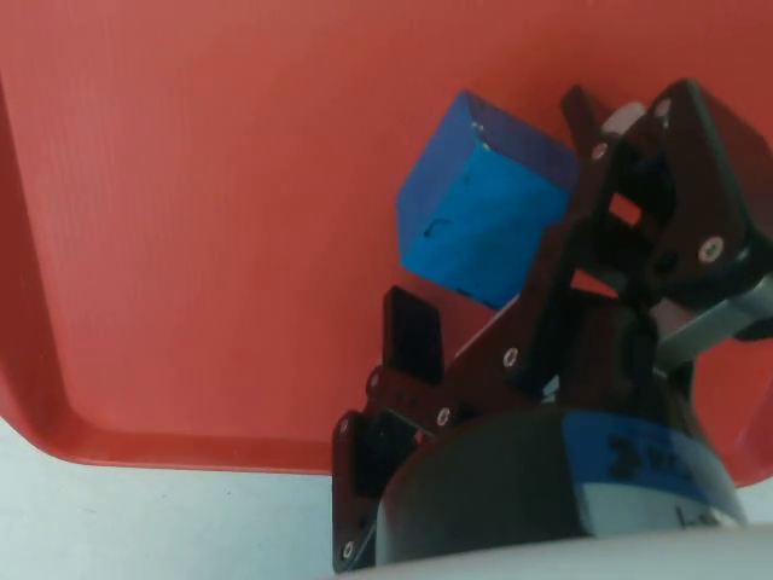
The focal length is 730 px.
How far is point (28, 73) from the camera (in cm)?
25.0
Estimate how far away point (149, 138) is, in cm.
26.4
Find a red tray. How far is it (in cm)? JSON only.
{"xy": [215, 151], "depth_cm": 26.8}
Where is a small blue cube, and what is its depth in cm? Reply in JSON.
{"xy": [492, 180], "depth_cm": 22.1}
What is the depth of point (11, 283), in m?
0.289
